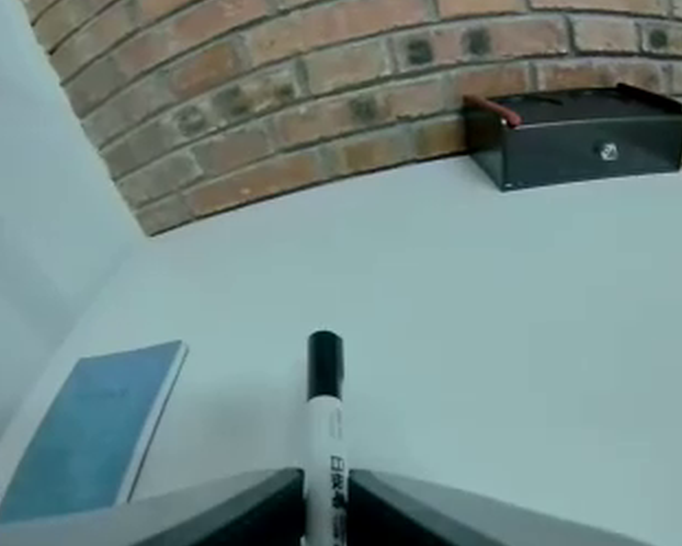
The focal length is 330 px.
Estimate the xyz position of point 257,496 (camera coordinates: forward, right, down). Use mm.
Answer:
(83, -25, 66)

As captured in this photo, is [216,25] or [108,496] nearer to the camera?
[108,496]

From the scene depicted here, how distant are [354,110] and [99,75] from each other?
38.0cm

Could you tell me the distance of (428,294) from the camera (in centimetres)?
24.2

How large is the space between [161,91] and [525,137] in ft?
1.532

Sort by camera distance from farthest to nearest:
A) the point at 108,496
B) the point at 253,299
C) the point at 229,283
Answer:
the point at 229,283, the point at 253,299, the point at 108,496

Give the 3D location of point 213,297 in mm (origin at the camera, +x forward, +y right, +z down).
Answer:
(320, -128, 23)

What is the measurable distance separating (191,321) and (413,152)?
366mm

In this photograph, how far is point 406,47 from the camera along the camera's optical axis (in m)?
0.384

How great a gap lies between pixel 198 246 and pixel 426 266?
12.56 inches

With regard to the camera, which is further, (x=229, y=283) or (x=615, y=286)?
(x=229, y=283)

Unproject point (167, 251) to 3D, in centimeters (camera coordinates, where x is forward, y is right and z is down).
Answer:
(46.4, -25.8, -3.7)

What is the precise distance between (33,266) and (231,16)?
0.413 meters

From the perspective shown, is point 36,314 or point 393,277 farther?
point 36,314

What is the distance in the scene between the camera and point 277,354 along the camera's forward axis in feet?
0.761

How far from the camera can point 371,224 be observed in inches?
13.82

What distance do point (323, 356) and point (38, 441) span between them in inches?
11.07

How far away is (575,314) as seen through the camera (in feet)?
0.626

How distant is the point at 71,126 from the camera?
16.55 inches

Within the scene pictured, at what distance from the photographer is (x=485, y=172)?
388mm

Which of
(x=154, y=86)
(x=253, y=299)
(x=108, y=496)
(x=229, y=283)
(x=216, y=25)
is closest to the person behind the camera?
(x=108, y=496)

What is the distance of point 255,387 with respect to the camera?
211 millimetres

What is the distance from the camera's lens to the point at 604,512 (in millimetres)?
100
